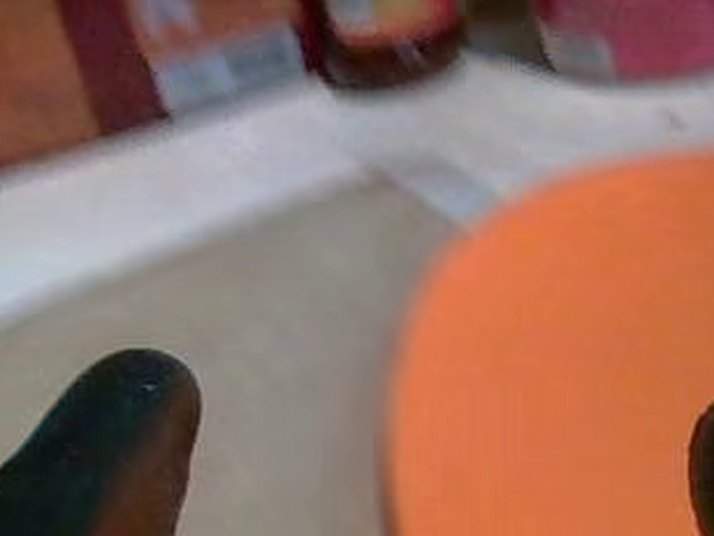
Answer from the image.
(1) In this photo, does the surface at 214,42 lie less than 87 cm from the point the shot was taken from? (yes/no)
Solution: Yes.
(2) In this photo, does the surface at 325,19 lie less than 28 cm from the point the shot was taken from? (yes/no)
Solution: No.
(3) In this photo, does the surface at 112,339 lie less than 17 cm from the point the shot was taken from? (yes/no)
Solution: No.
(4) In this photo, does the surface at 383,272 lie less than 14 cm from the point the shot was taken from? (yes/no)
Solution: No.
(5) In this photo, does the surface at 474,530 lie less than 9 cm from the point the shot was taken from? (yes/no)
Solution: No.
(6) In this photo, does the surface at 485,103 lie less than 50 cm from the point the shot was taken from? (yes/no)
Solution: Yes.
